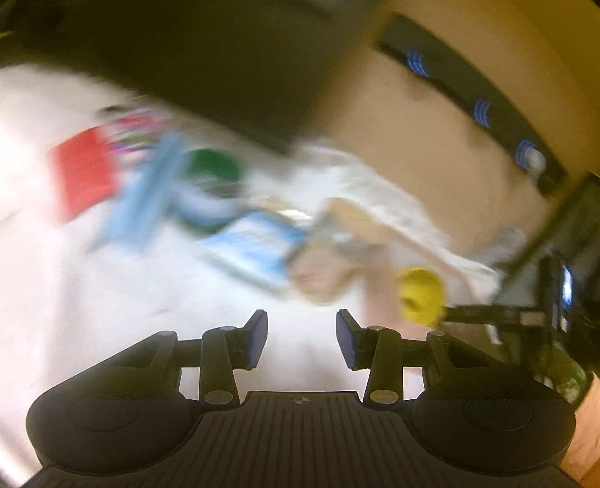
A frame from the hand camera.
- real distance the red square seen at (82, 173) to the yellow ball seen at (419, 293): 420 mm.
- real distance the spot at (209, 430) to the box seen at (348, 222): 233 mm.
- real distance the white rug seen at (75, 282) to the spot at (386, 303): 304 mm.
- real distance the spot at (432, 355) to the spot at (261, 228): 229 mm.
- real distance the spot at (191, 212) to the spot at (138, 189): 63 mm.
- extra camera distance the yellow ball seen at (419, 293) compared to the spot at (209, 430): 289 mm.
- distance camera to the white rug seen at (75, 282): 172 mm.
